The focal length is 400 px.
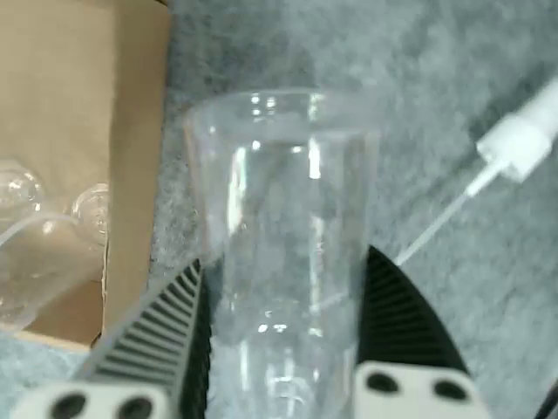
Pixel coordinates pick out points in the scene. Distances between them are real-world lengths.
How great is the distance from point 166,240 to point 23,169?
2.94 inches

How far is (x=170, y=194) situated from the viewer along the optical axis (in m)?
0.19

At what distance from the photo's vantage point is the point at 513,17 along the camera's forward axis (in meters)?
0.16

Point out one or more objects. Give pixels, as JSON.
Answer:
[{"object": "transparent plastic bottle", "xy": [280, 175]}]

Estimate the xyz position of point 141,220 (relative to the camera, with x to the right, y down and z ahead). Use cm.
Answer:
(-6.0, 0.6, 18.0)

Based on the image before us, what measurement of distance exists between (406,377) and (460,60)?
13.2 centimetres

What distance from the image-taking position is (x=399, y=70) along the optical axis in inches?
6.55

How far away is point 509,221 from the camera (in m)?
0.18

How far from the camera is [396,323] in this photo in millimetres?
114

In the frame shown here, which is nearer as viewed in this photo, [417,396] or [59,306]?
[417,396]

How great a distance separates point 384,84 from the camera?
6.63 inches

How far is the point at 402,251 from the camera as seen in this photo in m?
0.19

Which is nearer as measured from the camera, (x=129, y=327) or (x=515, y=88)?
(x=129, y=327)

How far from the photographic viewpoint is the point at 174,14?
16.3 cm

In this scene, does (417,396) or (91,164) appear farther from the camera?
(91,164)

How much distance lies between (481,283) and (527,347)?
0.159ft

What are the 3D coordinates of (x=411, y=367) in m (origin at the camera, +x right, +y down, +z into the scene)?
(0.034, 0.039, 0.098)
